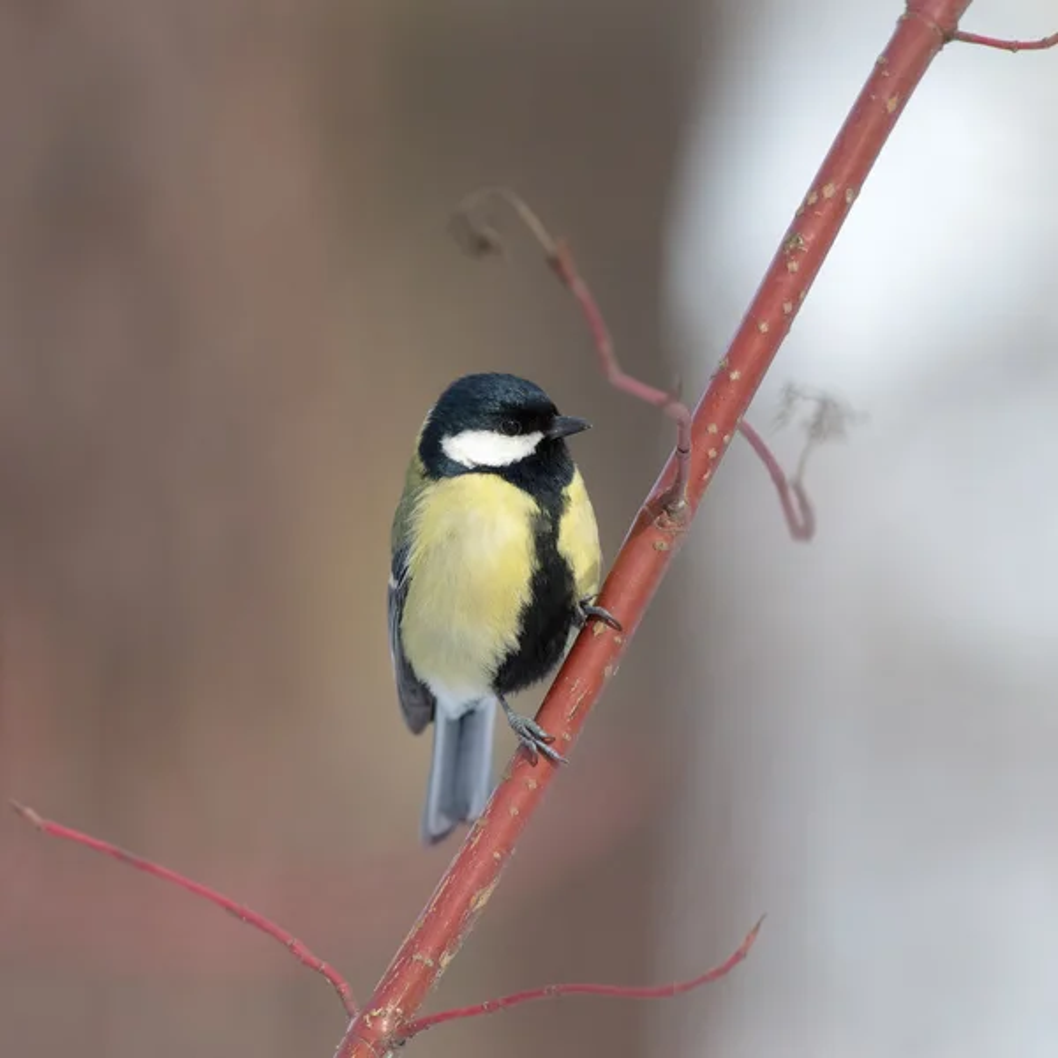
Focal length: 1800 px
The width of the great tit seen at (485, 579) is 5.5 centimetres.
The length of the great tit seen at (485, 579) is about 12.7 centimetres.
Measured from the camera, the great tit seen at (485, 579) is 48.0 centimetres away.
